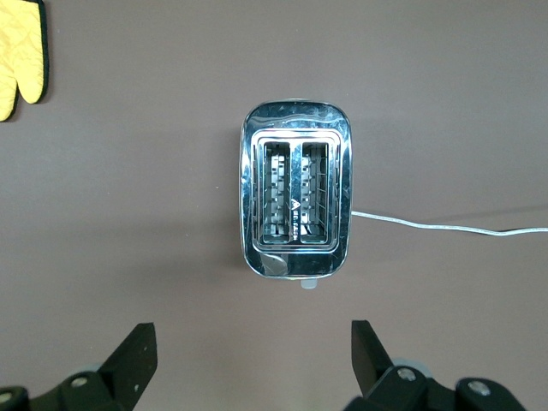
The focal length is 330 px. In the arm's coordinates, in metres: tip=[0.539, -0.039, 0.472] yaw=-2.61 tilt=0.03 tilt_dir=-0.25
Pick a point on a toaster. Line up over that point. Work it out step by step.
Toaster: at (294, 202)
Going straight down, the gripper lands at: (271, 226)
Offset right in the picture: about 0.033 m
Offset up in the picture: about 0.037 m
Picture right, in the arm's axes = (cos(yaw), sin(yaw)) = (cos(-2.61), sin(-2.61)) = (-0.862, -0.507)
Picture up, in the arm's axes = (-sin(yaw), cos(yaw)) = (0.507, -0.862)
Move = offset right * picture right + offset up * picture up = 0.033 * (-0.862, -0.507) + 0.037 * (0.507, -0.862) = (-0.010, -0.049) m
New position = tip + move = (0.539, -0.039) + (-0.010, -0.049) = (0.529, -0.088) m
Distance to move = sqrt((-0.010)^2 + (-0.049)^2) = 0.050 m
Lined up to begin with (within 0.02 m)? 0.050 >= 0.02, so no
